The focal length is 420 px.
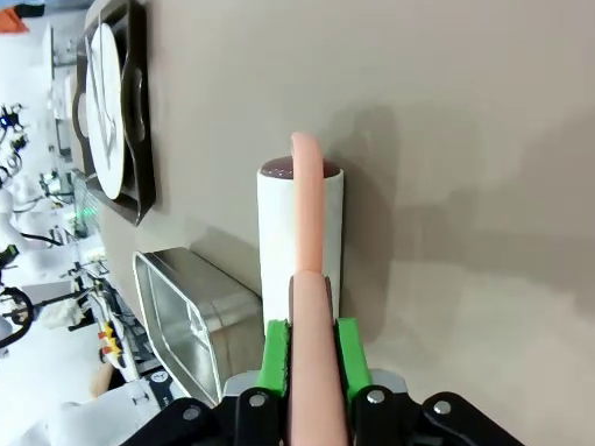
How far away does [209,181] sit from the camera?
0.358m

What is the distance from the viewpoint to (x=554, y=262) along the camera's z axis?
138 millimetres

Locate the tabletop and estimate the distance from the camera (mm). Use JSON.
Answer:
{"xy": [531, 128], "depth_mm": 136}

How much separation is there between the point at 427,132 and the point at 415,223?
0.140ft

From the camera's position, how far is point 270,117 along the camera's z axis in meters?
0.265

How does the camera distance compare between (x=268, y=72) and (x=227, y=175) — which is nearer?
(x=268, y=72)

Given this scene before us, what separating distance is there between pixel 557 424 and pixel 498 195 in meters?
0.103

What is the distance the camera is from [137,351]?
193.7cm

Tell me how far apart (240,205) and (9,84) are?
4.295 metres

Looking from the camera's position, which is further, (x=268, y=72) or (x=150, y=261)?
(x=150, y=261)

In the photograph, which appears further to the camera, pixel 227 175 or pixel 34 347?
pixel 34 347

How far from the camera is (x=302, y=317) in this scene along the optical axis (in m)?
0.153

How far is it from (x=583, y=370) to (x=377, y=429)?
100 mm

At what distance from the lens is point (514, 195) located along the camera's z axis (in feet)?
0.485

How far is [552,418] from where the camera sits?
5.70 inches

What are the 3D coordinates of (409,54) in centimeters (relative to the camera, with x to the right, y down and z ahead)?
(4.8, -7.5, 17.3)

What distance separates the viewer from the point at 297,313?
15.6 cm

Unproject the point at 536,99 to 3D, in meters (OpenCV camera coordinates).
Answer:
(0.086, -0.046, 0.132)
